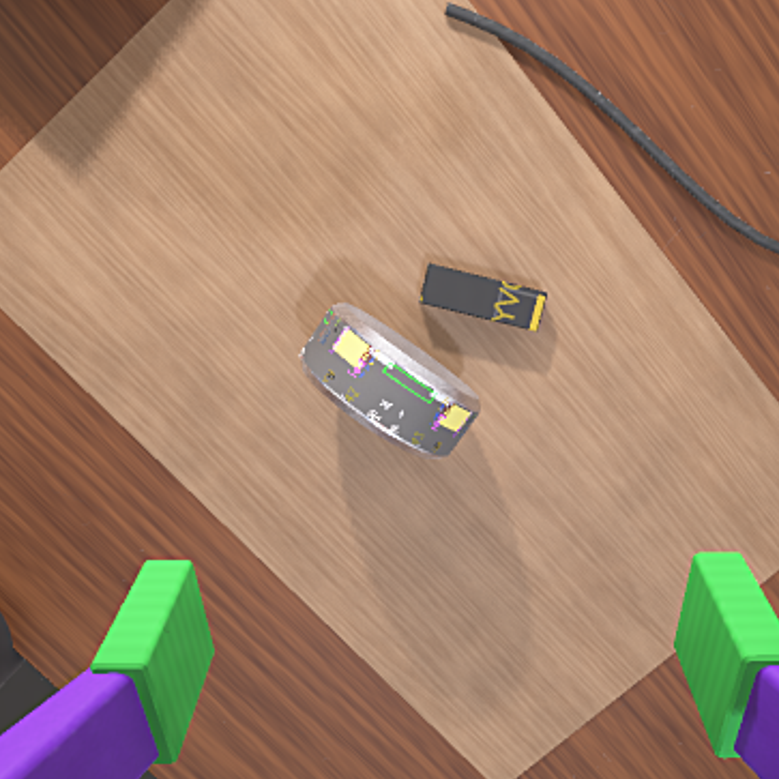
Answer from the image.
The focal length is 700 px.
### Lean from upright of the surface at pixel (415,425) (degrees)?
Around 68 degrees

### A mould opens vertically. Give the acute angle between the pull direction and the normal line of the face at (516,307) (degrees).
Around 0 degrees

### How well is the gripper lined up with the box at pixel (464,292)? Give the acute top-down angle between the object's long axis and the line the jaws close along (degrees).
Around 15 degrees

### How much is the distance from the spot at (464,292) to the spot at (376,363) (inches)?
Around 3 inches

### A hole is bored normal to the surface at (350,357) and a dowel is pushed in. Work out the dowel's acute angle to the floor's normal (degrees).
Around 33 degrees

